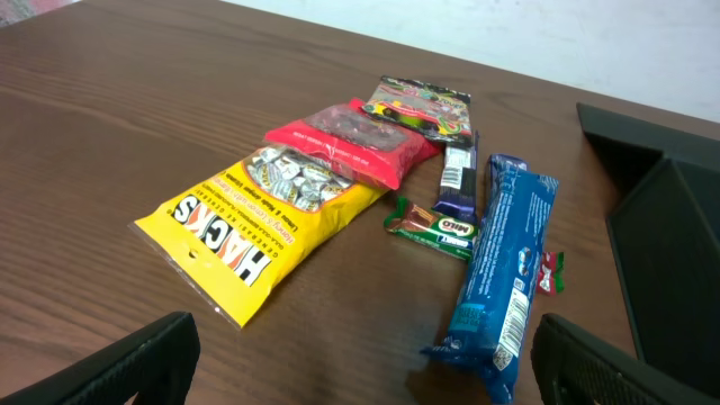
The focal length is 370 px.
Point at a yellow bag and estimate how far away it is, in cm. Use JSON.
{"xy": [236, 231], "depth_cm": 24.7}
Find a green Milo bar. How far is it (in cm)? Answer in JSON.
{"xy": [431, 228], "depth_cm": 28.4}
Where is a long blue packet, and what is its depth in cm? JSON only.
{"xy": [480, 347], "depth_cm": 19.9}
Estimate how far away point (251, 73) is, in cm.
44.6
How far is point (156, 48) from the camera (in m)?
0.458
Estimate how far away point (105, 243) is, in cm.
25.5
